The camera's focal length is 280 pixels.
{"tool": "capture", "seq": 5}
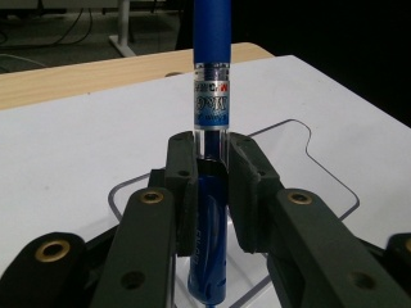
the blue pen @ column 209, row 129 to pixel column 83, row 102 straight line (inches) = 9.2
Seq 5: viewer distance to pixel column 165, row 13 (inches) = 84.7
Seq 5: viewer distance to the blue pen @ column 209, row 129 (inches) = 4.3
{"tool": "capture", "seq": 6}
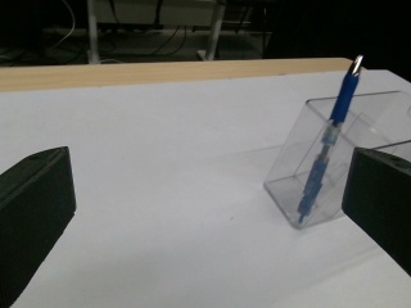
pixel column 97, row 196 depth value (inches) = 9.4
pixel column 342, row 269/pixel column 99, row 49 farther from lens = pixel column 99, row 49
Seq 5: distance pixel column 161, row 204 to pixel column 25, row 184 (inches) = 7.5
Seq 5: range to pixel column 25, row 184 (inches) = 8.3
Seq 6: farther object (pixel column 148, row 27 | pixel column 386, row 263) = pixel column 148, row 27
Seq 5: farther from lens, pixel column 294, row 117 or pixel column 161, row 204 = pixel column 294, row 117
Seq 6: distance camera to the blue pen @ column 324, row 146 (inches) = 8.5
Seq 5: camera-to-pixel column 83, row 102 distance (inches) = 11.6
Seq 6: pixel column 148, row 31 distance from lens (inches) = 79.7
